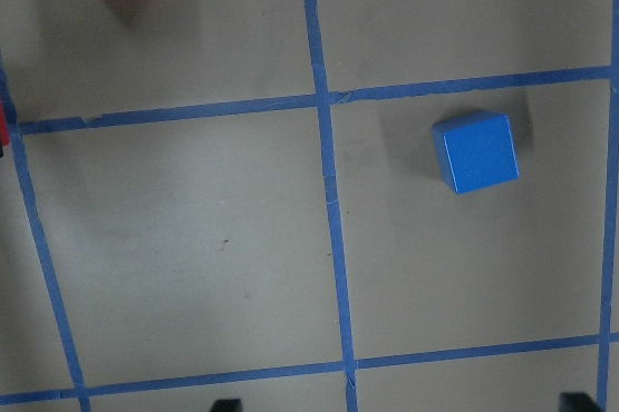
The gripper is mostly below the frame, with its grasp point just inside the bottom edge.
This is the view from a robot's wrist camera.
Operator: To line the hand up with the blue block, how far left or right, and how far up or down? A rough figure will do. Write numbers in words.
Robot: Right by three inches, then up by four inches
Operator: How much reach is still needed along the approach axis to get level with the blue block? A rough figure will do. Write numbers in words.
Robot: Nine inches
